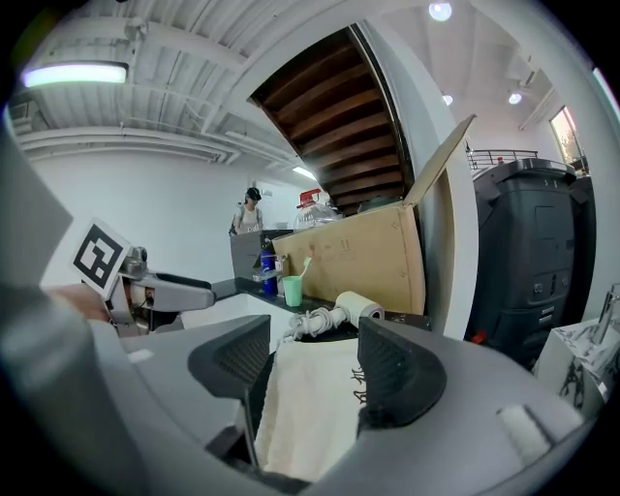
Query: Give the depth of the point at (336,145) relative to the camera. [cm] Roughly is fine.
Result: roughly 165 centimeters
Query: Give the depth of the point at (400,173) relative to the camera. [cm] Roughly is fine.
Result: roughly 170 centimeters
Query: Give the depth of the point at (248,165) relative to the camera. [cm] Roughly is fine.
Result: roughly 262 centimeters
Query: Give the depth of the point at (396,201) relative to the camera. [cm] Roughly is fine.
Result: roughly 122 centimeters
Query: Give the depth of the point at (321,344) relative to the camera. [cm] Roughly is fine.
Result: roughly 24 centimeters
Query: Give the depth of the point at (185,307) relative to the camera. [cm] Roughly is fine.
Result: roughly 14 centimeters
